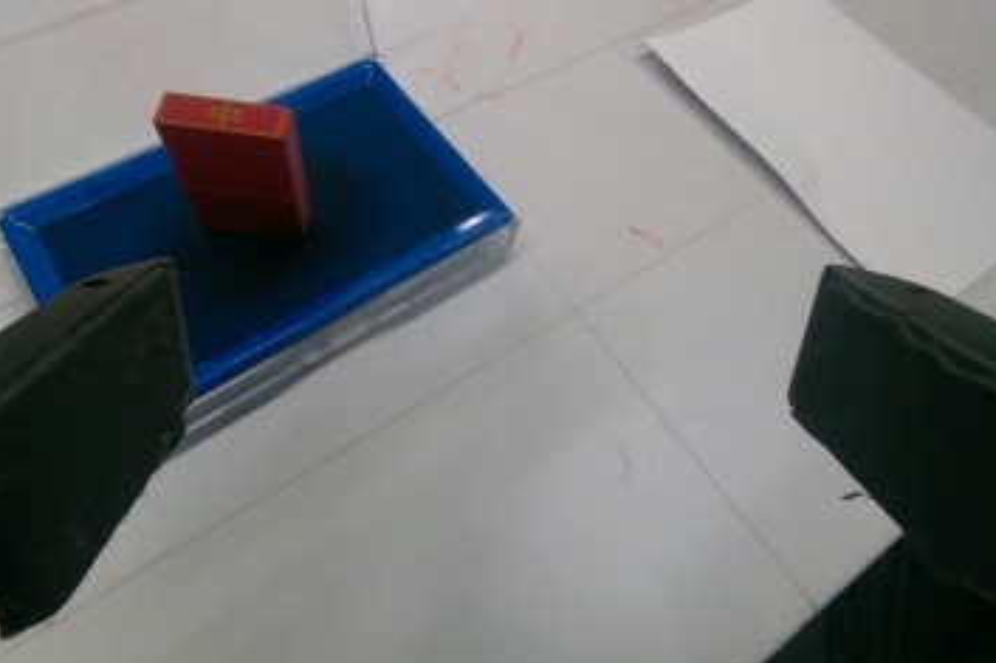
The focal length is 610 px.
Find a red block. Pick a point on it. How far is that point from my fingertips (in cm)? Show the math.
Where the fingertips would meet: at (475, 312), depth ≈ 10.8 cm
Red block: at (229, 139), depth ≈ 15.2 cm
Ahead = object depth − fingertip depth = 15.2 − 10.8 = 4.4 cm
Right of the fingertips ≈ -5.9 cm
Down from the fingertips ≈ -4.5 cm
Total distance = √(ahead² + right² + down²) = √(4.4² + (-5.9)² + (-4.5)²) = 8.6 cm
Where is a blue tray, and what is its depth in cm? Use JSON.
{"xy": [404, 207], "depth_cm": 19.4}
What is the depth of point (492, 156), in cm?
22.6
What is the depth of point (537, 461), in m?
0.18
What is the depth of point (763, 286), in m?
0.21
